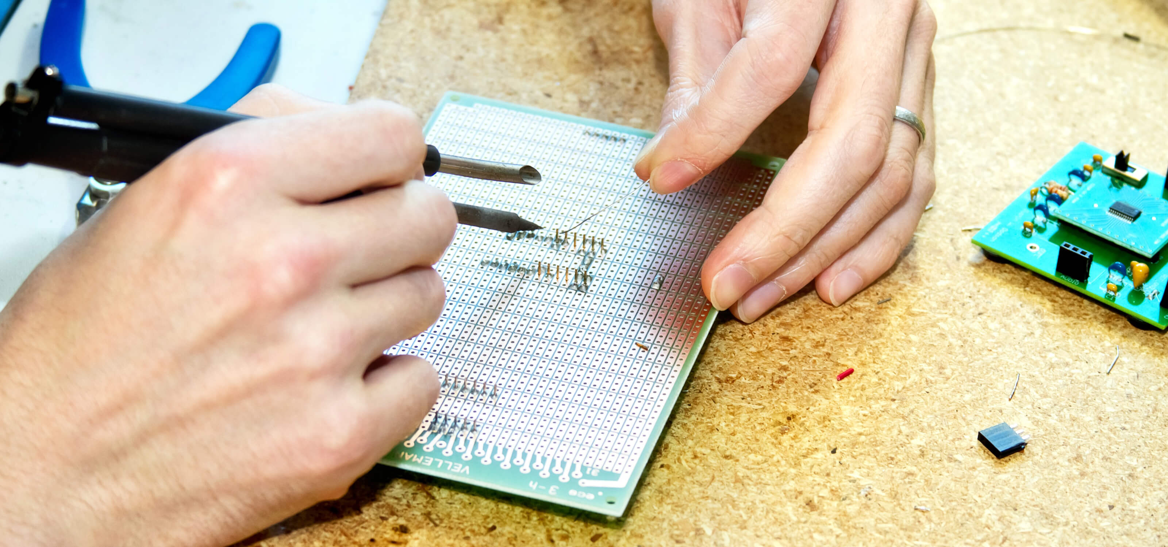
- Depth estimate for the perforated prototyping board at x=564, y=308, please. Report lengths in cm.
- 40.4 centimetres
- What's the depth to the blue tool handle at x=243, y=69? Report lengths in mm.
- 502 millimetres
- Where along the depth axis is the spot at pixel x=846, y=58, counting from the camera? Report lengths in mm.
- 430 millimetres
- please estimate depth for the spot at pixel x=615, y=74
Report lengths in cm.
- 52.0 centimetres
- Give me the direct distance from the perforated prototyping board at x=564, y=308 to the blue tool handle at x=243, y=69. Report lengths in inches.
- 7.4 inches
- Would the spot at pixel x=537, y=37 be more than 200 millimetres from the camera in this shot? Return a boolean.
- true
